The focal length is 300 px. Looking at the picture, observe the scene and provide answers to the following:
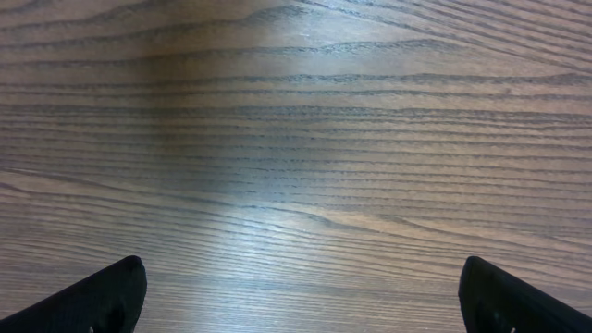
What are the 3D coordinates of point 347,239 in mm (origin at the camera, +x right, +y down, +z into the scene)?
(37, 54, 224)

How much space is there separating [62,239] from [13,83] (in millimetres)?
103

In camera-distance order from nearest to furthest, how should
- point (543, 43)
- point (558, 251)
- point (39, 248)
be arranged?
point (543, 43) < point (39, 248) < point (558, 251)

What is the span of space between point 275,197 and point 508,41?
0.555 feet

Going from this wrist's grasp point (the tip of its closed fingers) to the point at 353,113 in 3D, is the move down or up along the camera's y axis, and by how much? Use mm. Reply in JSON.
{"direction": "up", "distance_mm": 67}

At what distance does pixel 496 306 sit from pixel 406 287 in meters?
0.193

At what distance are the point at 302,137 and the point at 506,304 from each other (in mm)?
135

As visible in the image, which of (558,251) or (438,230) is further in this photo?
(558,251)

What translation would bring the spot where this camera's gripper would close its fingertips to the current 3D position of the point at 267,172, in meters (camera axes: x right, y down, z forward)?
(-0.019, -0.030, 0.100)

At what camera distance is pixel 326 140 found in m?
0.189

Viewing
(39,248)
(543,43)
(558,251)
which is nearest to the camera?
(543,43)

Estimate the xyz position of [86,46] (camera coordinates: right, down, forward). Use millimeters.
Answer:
(-110, -63, 155)

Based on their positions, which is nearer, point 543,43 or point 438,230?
point 543,43

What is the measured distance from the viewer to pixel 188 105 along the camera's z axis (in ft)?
0.565

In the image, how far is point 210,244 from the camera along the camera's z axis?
0.215m

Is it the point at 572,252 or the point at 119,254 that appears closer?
the point at 119,254

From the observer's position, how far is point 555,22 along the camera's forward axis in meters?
0.171

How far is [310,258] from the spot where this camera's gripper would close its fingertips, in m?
0.139

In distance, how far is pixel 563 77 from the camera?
0.185m

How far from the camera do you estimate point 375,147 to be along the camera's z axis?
0.194 meters

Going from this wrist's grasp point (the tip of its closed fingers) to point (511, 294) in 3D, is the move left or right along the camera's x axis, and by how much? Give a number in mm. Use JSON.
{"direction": "right", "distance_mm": 52}

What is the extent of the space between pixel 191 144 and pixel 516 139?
21.3cm

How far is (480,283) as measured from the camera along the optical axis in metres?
0.082

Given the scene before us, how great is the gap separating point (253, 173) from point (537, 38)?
187 millimetres

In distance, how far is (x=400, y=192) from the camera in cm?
21.1

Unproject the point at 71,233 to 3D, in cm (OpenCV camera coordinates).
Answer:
(-15.3, 4.5, 20.1)

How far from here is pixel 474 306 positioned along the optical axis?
0.281ft
